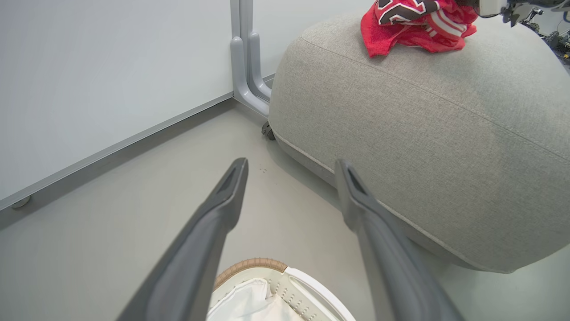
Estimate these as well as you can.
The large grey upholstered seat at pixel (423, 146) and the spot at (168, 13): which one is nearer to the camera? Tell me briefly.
The large grey upholstered seat at pixel (423, 146) is nearer the lens.
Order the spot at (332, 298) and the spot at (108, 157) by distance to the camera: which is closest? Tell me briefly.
That's the spot at (332, 298).
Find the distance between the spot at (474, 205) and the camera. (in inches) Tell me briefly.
It's roughly 12 inches from the lens.
